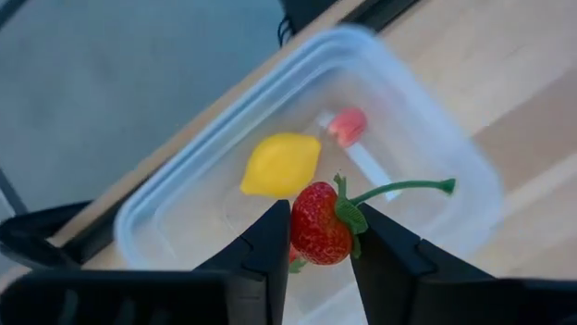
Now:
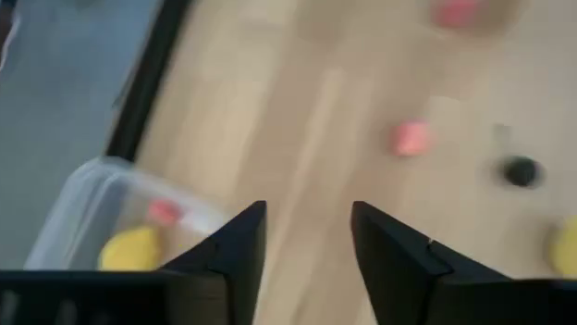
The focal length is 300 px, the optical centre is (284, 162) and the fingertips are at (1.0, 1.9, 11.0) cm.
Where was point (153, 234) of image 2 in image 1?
[319, 149]
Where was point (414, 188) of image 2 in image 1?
out of view
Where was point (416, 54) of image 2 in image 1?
out of view
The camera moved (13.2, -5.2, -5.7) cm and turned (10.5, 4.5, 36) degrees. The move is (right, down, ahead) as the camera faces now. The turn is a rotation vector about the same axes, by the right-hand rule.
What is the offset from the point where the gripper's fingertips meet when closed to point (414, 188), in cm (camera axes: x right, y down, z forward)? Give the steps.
In image 1: out of view, so can't triangulate
Estimated depth ≈ 25.5 cm
Right of the camera = (x - centre x) × depth / focal length = (414 - 284) × 25.5 / 300 = 11.1 cm
Down from the camera = (y - centre y) × depth / focal length = (188 - 162) × 25.5 / 300 = 2.2 cm
Offset = (right, down, depth) - fingertips = (11.1, 2.2, 25.5) - (1.0, 1.9, 11.0) = (10.1, 0.3, 14.5) cm
If I closed now, would that point be between the fingertips? no
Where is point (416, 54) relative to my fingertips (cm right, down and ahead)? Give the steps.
In image 1: out of view, so can't triangulate
Estimated depth ≈ 26.6 cm
Right of the camera ≈ 11.8 cm
Down from the camera ≈ -9.7 cm
Offset = (right, down, depth) - fingertips = (11.8, -9.7, 26.6) - (1.0, 1.9, 11.0) = (10.8, -11.6, 15.6) cm
If I closed now, would that point be between the fingertips? no
